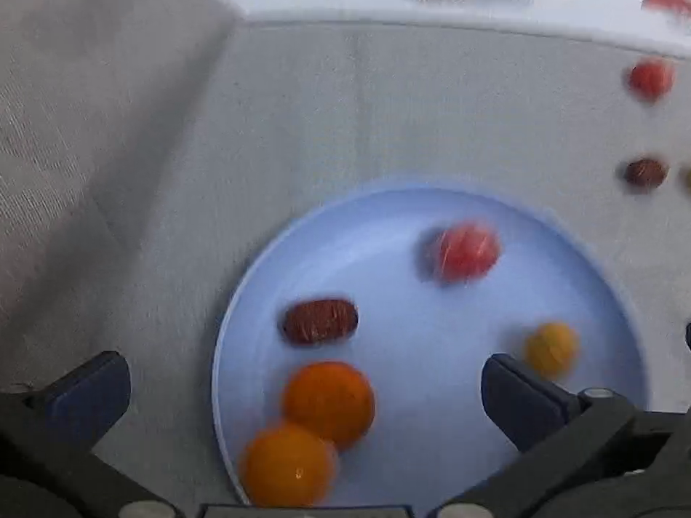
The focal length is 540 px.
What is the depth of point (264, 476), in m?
0.18
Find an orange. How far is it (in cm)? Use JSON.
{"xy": [326, 396], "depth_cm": 20.7}
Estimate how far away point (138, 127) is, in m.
0.23
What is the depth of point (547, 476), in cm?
6.7
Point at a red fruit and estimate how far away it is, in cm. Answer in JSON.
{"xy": [468, 248], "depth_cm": 24.8}
